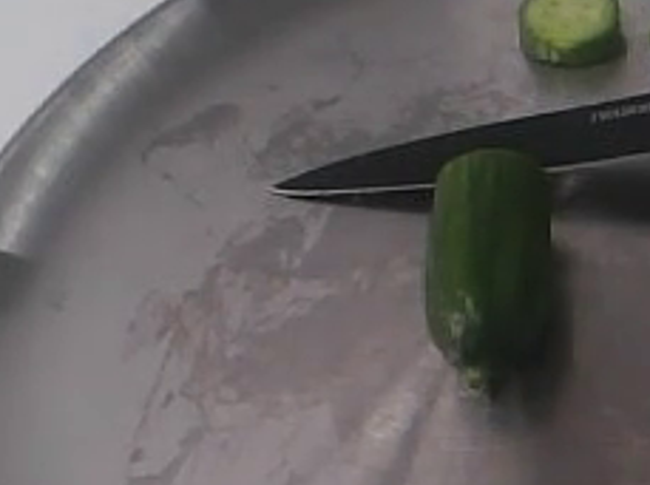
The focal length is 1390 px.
(1) What's the overall length of the vegetable at [492, 262]?
Options: 81 mm | 32 mm | 51 mm | 20 mm
Solution: 51 mm
(2) More than 13 mm wide: is that true of the vegetable at [492, 262]?
Options: Yes | No
Solution: Yes
(3) Please report the distance between the lens and the vegetable at [492, 262].
Options: 563 mm | 266 mm
Solution: 266 mm
(4) Can you tell how far the plate at [49, 282] is from the camera?
Options: 2246 mm | 606 mm | 315 mm | 1167 mm
Solution: 315 mm
